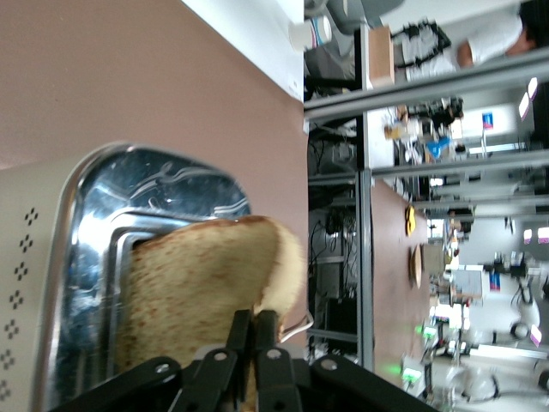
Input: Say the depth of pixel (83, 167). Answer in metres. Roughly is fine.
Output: 0.15 m
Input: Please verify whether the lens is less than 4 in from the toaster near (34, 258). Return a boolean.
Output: false
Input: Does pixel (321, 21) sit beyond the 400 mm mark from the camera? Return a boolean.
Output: true
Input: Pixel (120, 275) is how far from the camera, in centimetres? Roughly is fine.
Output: 16 cm
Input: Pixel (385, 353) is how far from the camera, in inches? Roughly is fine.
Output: 60 in
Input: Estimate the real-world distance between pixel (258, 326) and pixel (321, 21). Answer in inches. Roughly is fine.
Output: 32 in
